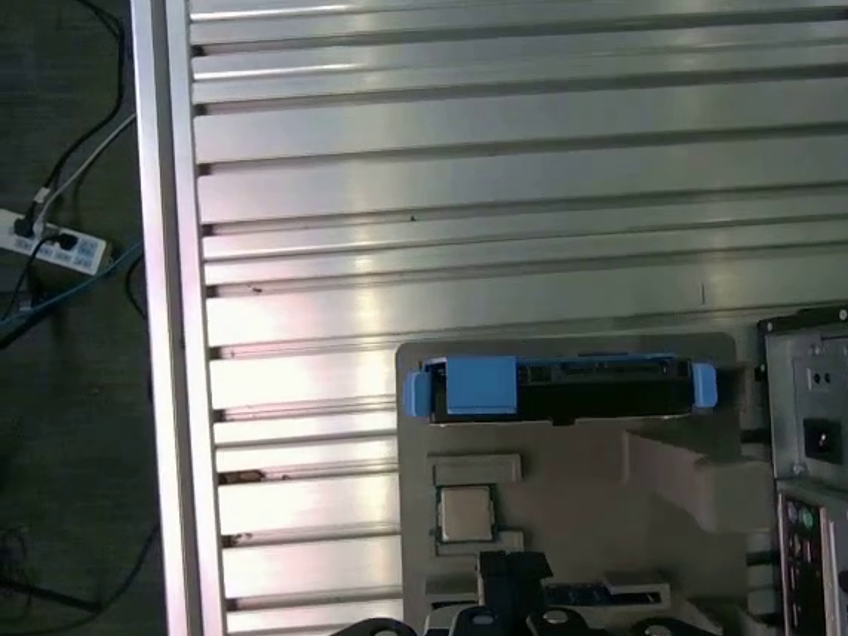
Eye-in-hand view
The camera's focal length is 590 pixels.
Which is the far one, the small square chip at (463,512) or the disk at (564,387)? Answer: The small square chip, I'd say.
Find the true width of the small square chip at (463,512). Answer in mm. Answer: Something like 33 mm.
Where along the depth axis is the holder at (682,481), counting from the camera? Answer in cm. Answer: 26.4 cm.
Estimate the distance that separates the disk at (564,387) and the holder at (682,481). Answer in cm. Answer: Around 8.5 cm, point to point.
